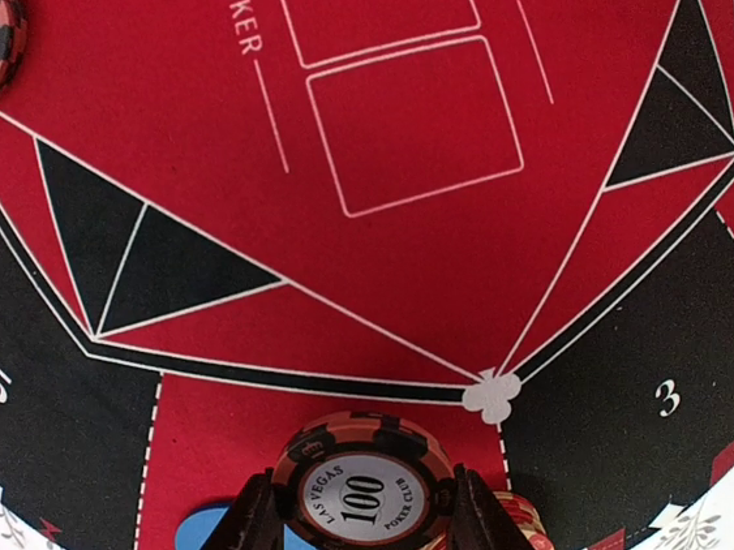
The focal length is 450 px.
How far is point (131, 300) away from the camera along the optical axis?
105 mm

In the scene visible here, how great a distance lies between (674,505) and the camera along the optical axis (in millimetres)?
129

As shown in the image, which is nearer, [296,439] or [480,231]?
[296,439]

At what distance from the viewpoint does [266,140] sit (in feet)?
0.33

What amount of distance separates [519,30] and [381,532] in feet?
0.41

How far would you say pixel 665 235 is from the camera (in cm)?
10.8

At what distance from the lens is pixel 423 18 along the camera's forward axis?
9.5 centimetres

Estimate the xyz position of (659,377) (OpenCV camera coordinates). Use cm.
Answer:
(9.1, 3.2, 11.6)

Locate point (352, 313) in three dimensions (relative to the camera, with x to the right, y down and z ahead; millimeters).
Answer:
(-3, 9, 108)

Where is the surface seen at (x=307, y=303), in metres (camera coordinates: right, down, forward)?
(-0.015, 0.007, 0.107)

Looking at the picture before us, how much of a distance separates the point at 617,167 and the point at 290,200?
0.09 m

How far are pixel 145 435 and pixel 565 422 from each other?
0.12m

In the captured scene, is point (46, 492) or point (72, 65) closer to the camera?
point (72, 65)

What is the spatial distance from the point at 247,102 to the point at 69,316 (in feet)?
0.25

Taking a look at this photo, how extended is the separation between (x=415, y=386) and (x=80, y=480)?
11.5cm

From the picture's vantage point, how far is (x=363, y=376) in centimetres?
11.1

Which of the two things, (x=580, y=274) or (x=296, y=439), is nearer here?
(x=296, y=439)

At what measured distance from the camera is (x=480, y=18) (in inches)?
3.75

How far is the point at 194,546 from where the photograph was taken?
0.12 m

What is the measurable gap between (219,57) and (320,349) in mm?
76

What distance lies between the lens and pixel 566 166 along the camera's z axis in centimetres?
10.3
